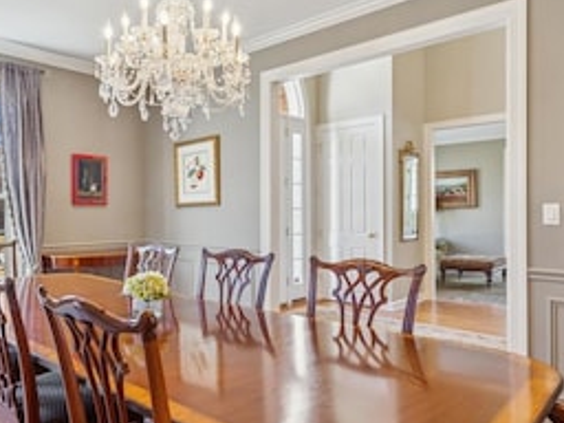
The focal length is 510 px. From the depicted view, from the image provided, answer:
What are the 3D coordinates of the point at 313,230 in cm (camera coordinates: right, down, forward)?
(27, 23, 623)

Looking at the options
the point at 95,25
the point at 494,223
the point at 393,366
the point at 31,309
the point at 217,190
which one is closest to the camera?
the point at 393,366

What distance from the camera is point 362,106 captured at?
6.14 m

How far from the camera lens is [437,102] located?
6488mm

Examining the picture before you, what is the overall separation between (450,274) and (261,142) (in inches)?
241

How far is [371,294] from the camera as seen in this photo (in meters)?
2.30

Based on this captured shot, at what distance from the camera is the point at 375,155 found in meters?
6.05

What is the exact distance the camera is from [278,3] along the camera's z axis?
364 centimetres

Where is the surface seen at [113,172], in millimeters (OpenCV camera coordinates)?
(-1712, -376, 4846)

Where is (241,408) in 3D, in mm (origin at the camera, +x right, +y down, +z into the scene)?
(-115, 481, 1240)

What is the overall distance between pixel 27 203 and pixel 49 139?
2.11ft

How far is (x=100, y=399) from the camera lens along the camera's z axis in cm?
122

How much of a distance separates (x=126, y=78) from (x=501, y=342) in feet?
11.8

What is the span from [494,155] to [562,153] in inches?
275

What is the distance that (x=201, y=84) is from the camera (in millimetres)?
2465

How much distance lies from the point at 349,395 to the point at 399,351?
51cm

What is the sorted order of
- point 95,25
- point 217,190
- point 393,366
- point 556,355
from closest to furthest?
point 393,366 < point 556,355 < point 95,25 < point 217,190

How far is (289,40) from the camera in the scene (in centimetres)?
415

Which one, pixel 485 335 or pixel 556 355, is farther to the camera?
pixel 485 335

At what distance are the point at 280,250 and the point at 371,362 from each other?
266 centimetres

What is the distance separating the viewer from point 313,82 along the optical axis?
6349mm

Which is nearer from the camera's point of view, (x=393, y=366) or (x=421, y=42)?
(x=393, y=366)

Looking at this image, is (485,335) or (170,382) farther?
(485,335)
